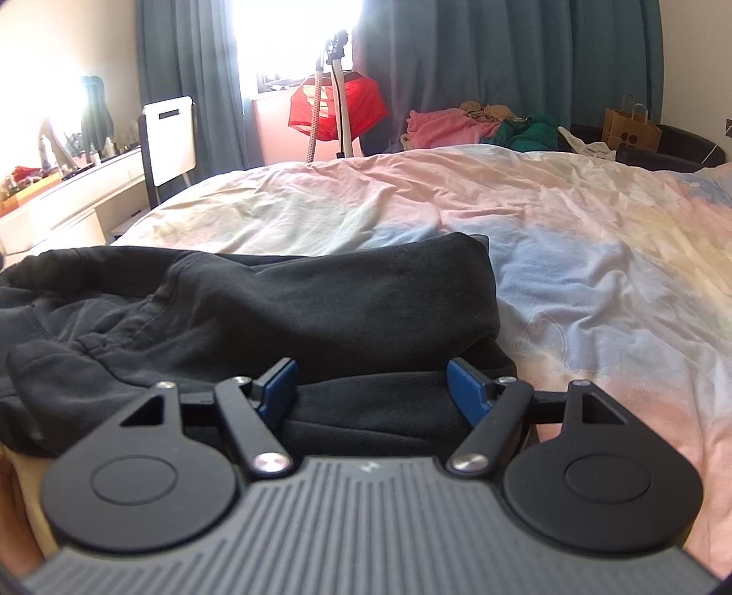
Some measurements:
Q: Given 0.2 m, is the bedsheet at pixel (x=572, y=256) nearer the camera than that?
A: no
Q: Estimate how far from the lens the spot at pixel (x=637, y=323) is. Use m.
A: 0.240 m
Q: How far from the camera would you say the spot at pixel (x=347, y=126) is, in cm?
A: 112.8 cm
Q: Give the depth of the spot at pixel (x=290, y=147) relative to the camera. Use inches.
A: 71.0 in
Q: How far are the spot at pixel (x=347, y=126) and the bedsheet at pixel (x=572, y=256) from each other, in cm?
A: 100.6 cm
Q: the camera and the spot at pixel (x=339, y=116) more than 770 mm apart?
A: yes
